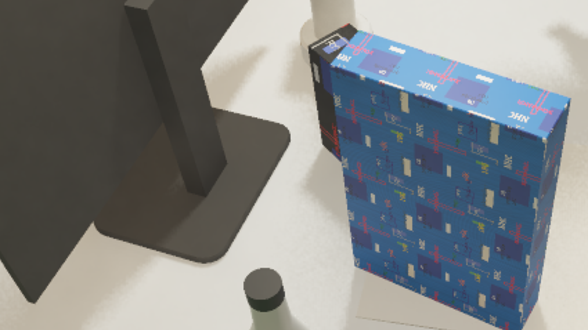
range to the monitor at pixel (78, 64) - 81.6 cm.
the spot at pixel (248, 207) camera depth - 103.0 cm.
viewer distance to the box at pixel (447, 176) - 76.4 cm.
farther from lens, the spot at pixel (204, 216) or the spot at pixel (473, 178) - The spot at pixel (204, 216).
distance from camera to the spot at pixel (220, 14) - 103.9 cm.
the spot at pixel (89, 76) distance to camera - 83.5 cm.
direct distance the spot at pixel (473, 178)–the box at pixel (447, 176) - 2.6 cm.
